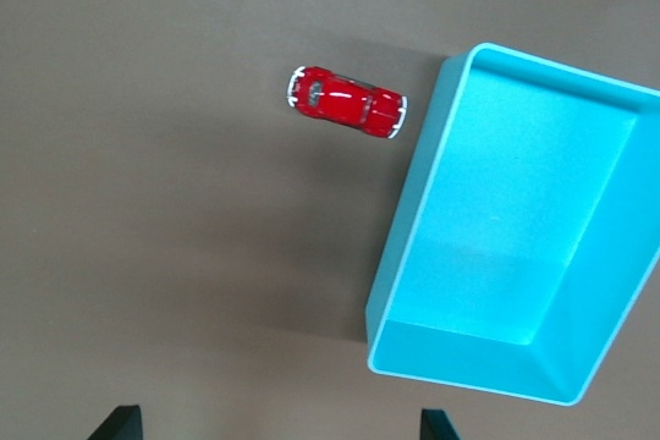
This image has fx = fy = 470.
Query: Is the car seen at (326, 94) located at the right of the gripper, in this picture? Reply YES or NO.
Result: YES
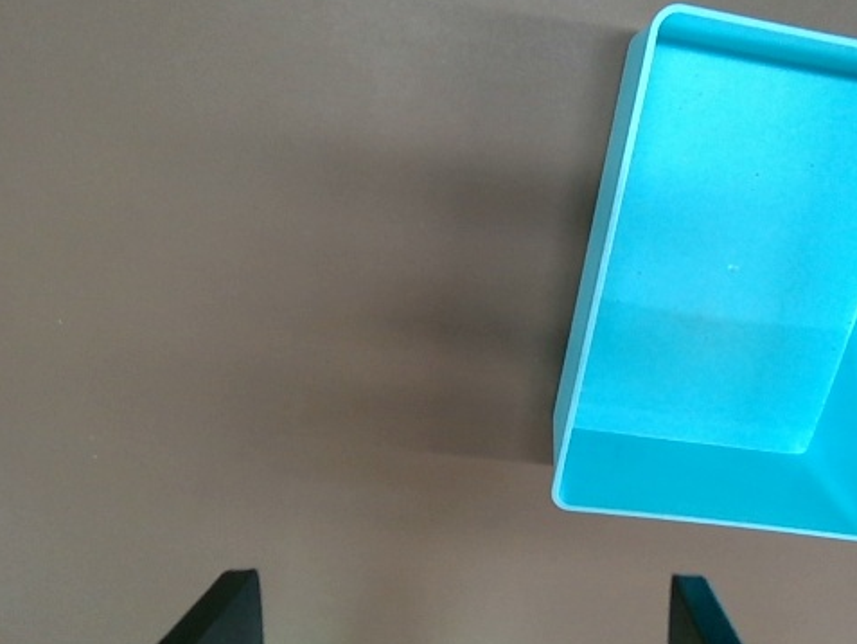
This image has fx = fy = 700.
Query: Is the rectangular turquoise-blue plastic bin seen at (811, 191) located at the right of the gripper, in this picture? Reply YES or NO.
Result: YES
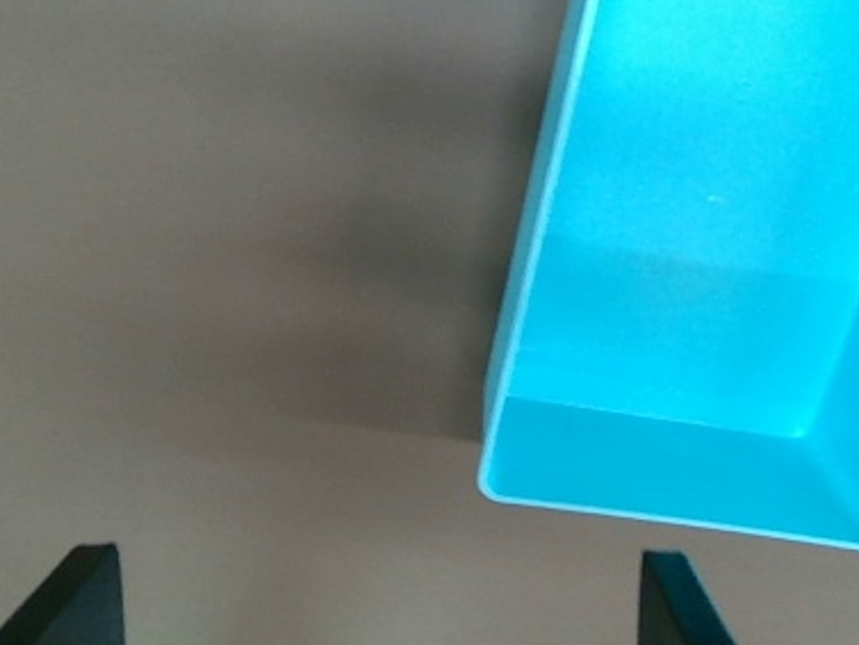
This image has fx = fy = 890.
Query: Is the rectangular turquoise-blue plastic bin seen at (810, 121) located at the right of the gripper, in this picture? Reply YES or NO.
Result: YES
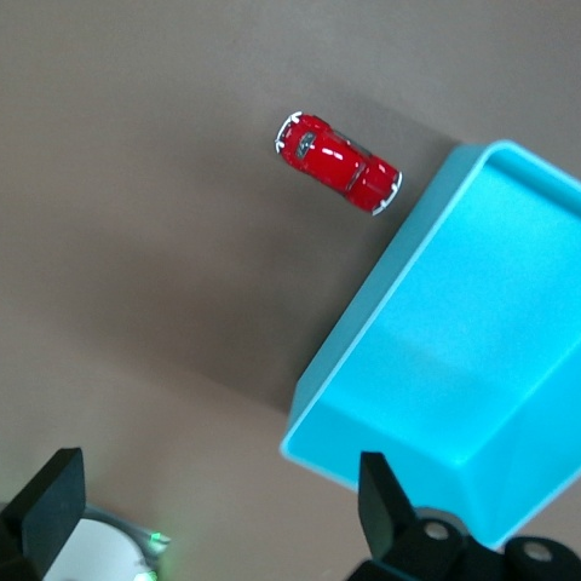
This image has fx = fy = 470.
Query: Is the car seen at (317, 150) located at the right of the gripper, in this picture? Reply YES or NO.
Result: YES
